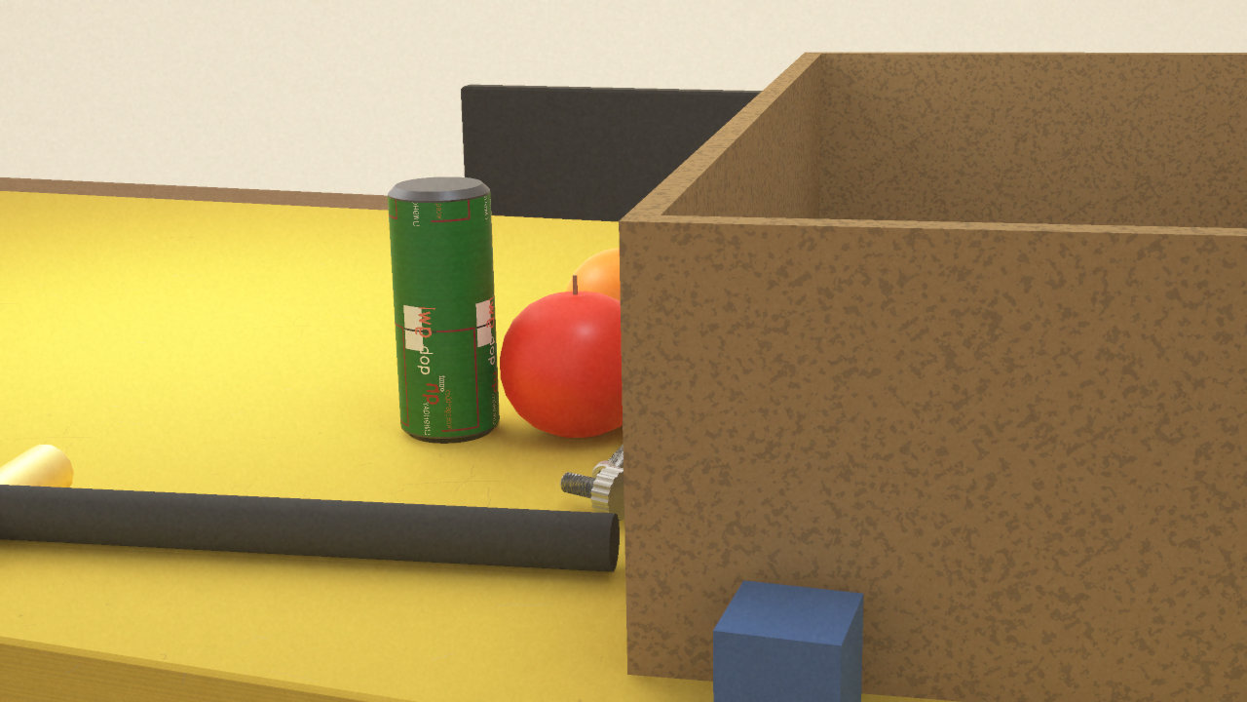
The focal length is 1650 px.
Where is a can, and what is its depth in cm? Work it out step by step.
Location: (444, 308)
Opposite edges: (438, 176), (449, 442)
Size in pixels = sqrt((449 - 438)**2 + (442 - 176)**2) = 266 px
True size ~ 13.8 cm
Depth = focal length * true size / size in pixels = 1650 * 13.8 / 266 = 85.6 cm
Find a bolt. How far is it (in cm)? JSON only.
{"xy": [599, 489], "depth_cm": 75.1}
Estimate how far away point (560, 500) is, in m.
0.786
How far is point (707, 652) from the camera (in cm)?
60.1
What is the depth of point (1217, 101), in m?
1.070
